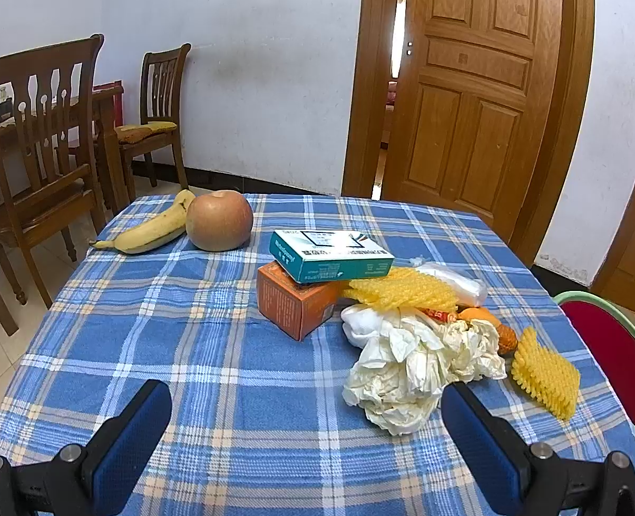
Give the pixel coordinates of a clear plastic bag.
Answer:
(458, 281)

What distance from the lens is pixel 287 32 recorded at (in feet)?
4.129

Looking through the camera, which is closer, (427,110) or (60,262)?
(60,262)

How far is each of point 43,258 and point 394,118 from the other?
1.983 m

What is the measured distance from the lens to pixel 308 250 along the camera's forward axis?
228 millimetres

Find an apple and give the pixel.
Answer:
[218,220]

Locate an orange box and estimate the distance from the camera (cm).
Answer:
(293,307), 23.1 cm

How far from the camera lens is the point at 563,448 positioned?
0.162 meters

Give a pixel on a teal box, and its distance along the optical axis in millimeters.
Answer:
(331, 254), 232 millimeters

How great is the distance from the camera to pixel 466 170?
150.4 centimetres

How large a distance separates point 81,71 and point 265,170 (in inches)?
44.00

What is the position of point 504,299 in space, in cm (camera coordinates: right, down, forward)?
(20.8, 4.2, 31.6)

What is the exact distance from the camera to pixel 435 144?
1.551m

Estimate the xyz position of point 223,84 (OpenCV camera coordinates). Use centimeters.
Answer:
(-49.4, -94.5, 151.9)

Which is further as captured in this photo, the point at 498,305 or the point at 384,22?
the point at 384,22

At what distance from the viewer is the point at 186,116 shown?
5.580 feet

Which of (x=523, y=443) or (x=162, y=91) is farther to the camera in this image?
(x=162, y=91)

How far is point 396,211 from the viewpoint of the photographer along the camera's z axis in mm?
475

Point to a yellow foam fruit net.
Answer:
[546, 372]

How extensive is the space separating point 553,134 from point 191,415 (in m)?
1.541

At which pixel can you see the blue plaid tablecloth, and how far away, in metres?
(228, 447), 0.165 metres

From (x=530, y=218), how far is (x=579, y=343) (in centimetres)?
120.0

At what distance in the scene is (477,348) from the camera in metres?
0.199
